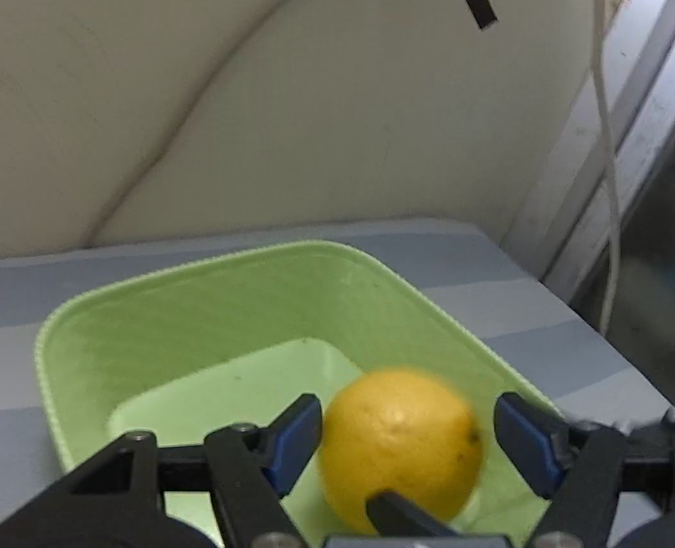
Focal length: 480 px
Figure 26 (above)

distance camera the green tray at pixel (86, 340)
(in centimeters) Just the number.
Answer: 17
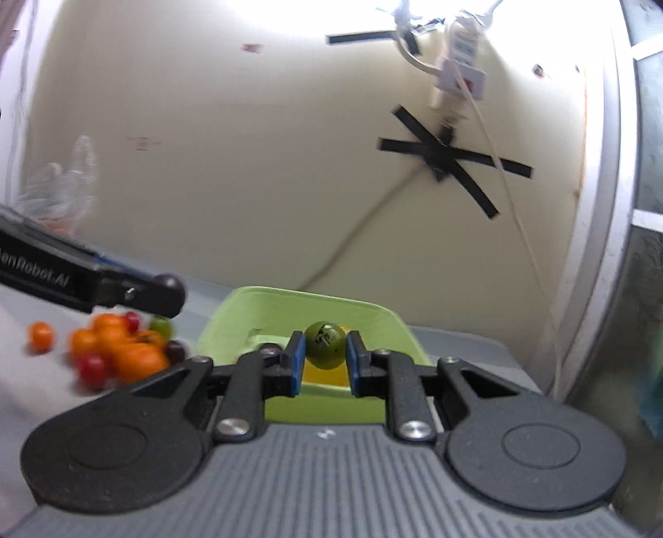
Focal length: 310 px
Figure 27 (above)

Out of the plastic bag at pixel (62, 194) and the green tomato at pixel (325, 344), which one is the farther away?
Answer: plastic bag
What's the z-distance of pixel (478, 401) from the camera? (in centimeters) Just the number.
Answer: 6
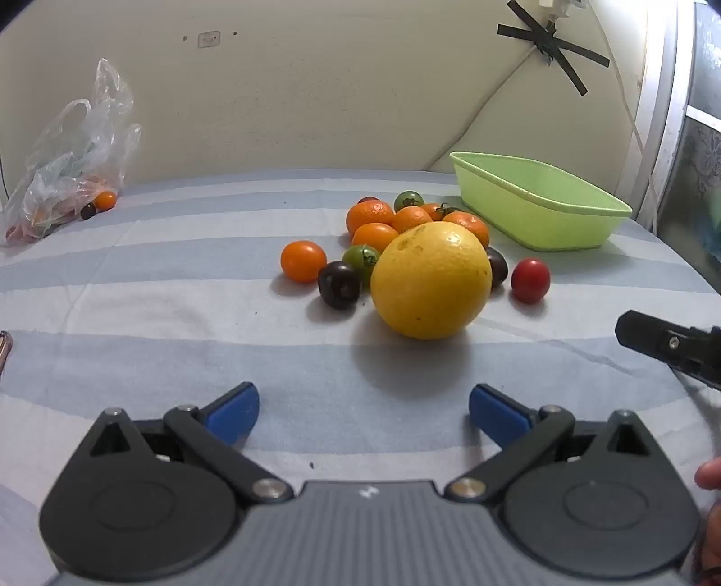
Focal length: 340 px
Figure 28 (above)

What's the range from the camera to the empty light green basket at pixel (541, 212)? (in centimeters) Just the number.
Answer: 25
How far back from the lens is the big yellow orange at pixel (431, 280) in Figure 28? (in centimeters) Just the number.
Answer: 15
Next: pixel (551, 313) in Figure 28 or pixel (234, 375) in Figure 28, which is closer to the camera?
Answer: pixel (234, 375) in Figure 28
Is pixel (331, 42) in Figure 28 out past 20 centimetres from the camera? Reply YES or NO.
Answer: YES
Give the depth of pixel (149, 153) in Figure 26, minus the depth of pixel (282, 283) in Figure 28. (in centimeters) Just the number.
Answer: 4
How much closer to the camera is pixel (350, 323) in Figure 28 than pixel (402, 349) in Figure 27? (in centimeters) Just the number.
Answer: 8
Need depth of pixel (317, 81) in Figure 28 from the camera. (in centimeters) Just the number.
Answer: 39
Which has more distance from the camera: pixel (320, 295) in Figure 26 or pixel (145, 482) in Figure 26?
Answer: pixel (320, 295) in Figure 26
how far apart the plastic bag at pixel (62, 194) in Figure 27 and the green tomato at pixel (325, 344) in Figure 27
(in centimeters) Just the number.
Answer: 64
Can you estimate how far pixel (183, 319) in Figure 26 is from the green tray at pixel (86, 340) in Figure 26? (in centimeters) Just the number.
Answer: 5
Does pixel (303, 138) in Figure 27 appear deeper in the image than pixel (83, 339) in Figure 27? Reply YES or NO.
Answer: YES
